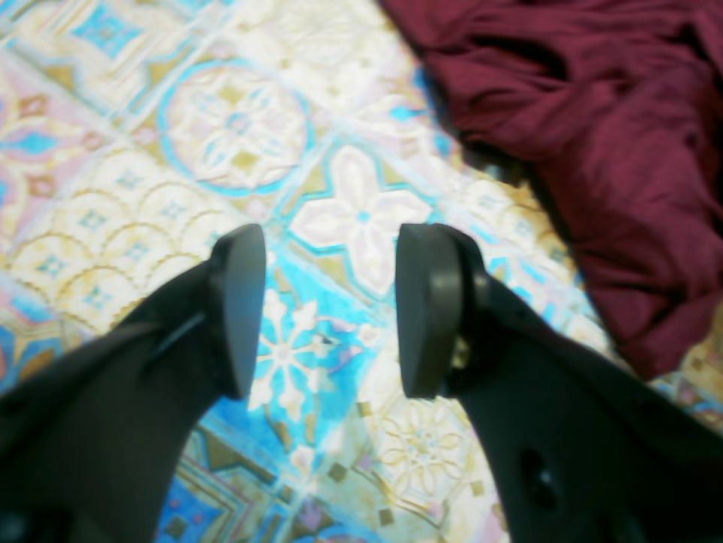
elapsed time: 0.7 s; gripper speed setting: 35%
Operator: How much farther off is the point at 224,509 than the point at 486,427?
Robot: around 9.8 centimetres
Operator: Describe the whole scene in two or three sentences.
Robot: A crumpled dark red piece of fabric lies at the upper right on a surface covered in a colourful tile-like pattern of blue, white and yellow. Two black gripper fingers reach in from the bottom of the view, with nothing held between them.
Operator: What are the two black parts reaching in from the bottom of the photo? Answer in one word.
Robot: Gripper
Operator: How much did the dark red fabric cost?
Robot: Can't tell from the photo.
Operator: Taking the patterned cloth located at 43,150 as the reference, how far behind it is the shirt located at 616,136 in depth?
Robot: around 5.5 centimetres
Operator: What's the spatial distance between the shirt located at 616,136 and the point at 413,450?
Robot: around 22.0 centimetres
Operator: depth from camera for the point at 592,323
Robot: around 25.6 centimetres
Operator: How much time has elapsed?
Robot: 0.7 s
